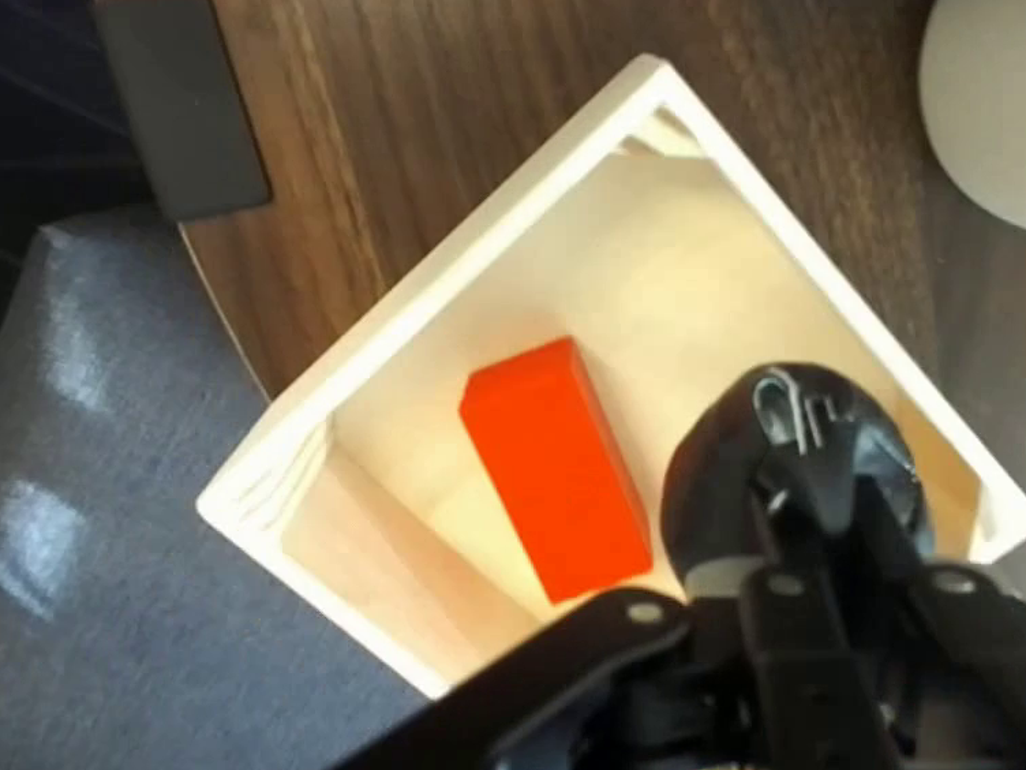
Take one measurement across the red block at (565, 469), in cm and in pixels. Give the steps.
Real size: about 3.2 cm
Endpoints: (499, 497), (617, 447)
Apparent size = sqrt((617 - 499)^2 + (497 - 447)^2) = 128 px
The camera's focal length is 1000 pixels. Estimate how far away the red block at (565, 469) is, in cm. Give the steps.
Depth = focal length * real size / apparent size = 1000 * 3.2 / 128 = 25.0 cm
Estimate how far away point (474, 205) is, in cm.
24.7
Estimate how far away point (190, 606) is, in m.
0.893
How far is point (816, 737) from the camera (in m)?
0.091
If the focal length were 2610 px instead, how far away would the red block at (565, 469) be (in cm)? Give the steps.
Depth = focal length * real size / apparent size = 2610 * 3.2 / 128 = 65.2 cm
